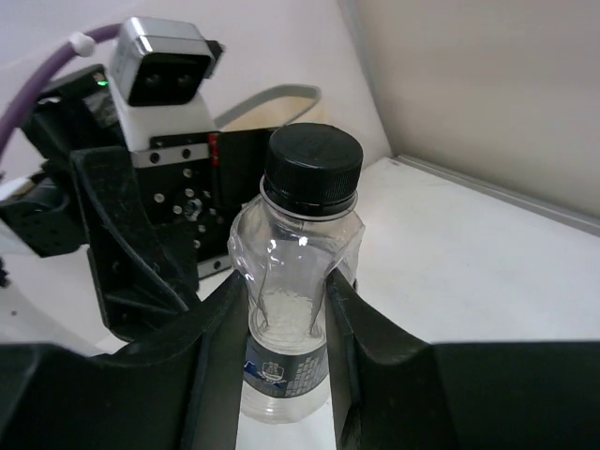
farther from camera: point [469, 169] than point [549, 137]? Answer: yes
Give the depth of point [548, 350] relative to the camera. (Unit: mm) Number only. Answer: 34
I'm checking: point [265, 50] further than 2000 mm from the camera? Answer: no
Tell me the distance between the camera and point [88, 109]. (Unit: mm) Number only. Answer: 232
